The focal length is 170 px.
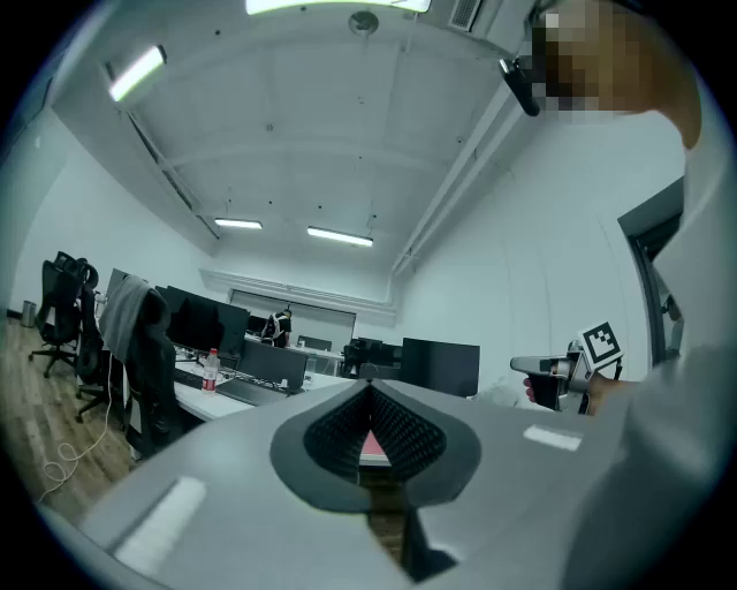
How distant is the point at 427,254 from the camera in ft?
10.478

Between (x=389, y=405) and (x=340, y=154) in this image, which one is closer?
(x=389, y=405)

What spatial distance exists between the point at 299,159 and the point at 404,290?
348.9cm

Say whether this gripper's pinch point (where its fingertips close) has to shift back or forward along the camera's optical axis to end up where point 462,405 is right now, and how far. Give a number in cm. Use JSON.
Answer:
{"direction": "back", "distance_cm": 4.4}

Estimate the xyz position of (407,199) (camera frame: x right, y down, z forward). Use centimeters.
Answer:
(70.0, -159.2, 269.1)

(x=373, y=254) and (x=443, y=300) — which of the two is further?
(x=373, y=254)

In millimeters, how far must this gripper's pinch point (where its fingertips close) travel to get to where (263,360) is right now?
1227

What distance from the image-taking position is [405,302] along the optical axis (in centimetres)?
391.5

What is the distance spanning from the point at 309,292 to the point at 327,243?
1.275 metres

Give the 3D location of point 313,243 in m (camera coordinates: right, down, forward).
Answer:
(-1.325, -1.255, 4.183)

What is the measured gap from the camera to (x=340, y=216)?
10.774ft

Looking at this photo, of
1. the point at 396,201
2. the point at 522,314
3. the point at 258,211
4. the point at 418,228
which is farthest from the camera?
the point at 258,211

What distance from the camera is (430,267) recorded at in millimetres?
2957

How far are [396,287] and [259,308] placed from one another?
374.8 centimetres

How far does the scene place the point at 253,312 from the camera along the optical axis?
167.18 inches

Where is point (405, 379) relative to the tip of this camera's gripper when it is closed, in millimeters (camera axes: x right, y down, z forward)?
(238, 482, 873)

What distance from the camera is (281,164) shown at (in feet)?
7.478

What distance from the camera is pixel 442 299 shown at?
2.291m

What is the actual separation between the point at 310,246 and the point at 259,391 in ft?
13.192

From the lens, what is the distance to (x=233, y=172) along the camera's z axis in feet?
7.729

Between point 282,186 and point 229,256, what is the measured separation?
9.317 ft

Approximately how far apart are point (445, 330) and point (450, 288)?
1.809ft

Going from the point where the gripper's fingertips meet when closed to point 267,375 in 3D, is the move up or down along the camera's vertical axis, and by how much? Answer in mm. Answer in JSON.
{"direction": "down", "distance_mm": 501}

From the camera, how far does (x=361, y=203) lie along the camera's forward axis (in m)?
2.930

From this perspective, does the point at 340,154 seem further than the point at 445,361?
Yes

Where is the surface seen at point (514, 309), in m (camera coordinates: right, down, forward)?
(1.145, 0.127, 1.090)

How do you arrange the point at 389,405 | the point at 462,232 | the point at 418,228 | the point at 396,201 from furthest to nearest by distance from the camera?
the point at 396,201 > the point at 418,228 > the point at 462,232 > the point at 389,405
